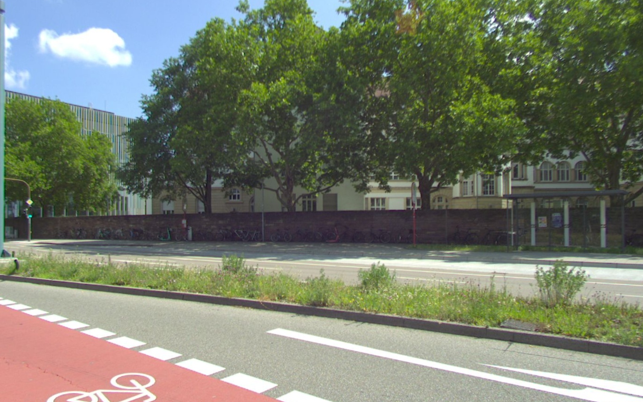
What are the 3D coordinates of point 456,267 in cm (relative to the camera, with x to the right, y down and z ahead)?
(494, 240, 1769)

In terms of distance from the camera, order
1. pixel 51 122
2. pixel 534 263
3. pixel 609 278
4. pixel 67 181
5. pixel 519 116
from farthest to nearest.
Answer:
pixel 51 122 > pixel 67 181 > pixel 519 116 > pixel 534 263 > pixel 609 278

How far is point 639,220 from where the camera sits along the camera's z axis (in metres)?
28.1

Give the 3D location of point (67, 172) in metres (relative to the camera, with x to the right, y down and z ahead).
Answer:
(-27.61, -3.10, 48.34)

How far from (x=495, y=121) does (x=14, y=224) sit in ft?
172

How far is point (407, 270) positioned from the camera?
16157 millimetres

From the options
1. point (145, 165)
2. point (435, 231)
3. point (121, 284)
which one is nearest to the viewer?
point (121, 284)

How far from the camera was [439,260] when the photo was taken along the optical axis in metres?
20.3

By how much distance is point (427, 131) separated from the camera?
26.4 metres

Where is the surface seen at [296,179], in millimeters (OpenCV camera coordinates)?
(-2233, -1772, 39991)

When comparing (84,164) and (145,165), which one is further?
(84,164)

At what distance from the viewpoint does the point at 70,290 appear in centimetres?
908

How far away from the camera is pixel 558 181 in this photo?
2553 inches

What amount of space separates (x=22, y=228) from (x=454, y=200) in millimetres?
51562

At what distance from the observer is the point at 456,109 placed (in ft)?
77.5

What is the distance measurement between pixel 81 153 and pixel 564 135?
4608 centimetres

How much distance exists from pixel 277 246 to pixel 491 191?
3555cm

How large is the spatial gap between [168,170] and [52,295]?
85.5 feet

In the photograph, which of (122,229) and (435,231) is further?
(122,229)

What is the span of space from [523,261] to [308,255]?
1032 cm

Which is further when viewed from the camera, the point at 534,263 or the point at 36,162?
the point at 36,162

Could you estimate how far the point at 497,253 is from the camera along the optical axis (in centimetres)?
2162

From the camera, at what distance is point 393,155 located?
27.4 m
